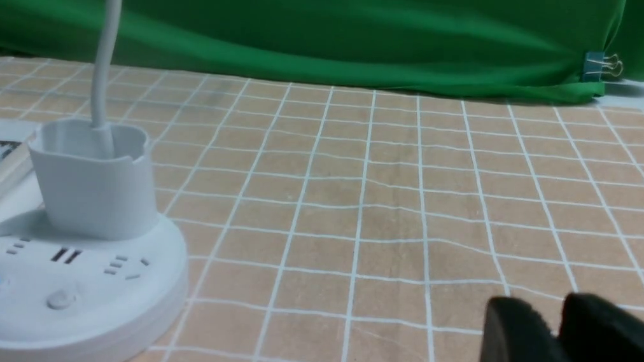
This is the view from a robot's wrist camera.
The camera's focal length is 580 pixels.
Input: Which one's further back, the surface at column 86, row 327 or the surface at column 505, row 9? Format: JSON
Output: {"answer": "surface at column 505, row 9"}
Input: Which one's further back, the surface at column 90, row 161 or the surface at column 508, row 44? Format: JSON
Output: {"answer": "surface at column 508, row 44"}
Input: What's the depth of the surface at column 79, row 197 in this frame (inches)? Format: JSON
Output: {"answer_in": 13.6}
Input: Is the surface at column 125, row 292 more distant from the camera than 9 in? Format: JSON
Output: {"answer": true}
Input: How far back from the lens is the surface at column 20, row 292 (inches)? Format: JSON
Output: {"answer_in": 12.3}
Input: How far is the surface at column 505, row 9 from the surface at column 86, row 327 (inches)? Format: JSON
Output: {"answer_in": 20.3}
